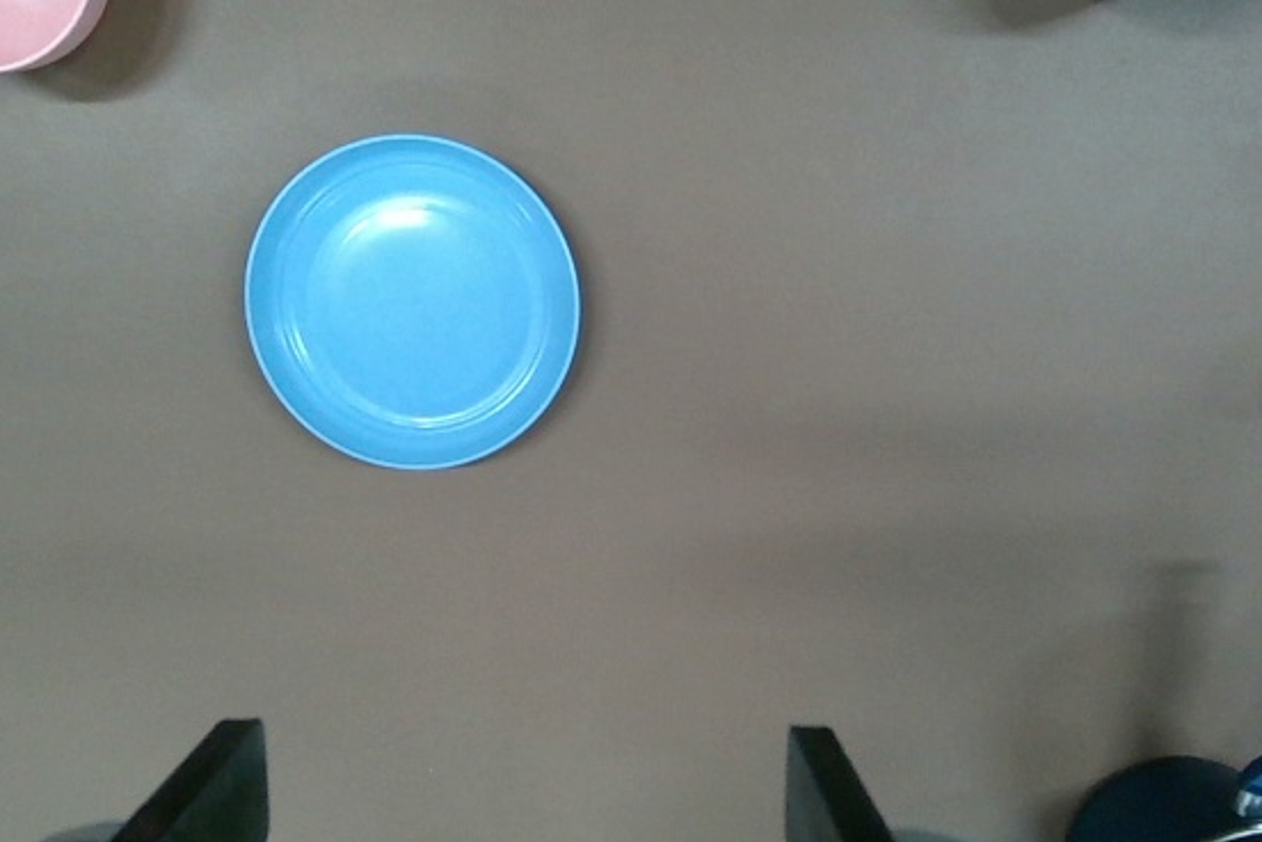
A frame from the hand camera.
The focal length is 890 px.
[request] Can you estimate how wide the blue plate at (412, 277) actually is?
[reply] ~201 mm
